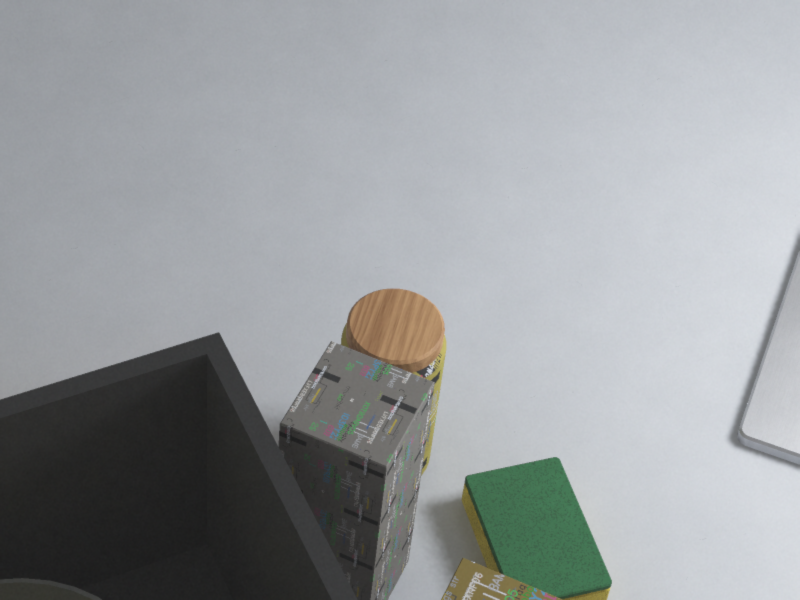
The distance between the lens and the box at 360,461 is 3.9 feet.
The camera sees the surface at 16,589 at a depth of 3.9 feet.
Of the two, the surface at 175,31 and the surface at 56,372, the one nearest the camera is the surface at 56,372.
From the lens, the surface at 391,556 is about 4.3 feet away.
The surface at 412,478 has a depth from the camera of 4.1 feet.
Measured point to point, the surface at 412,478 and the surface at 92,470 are 0.7 feet apart.
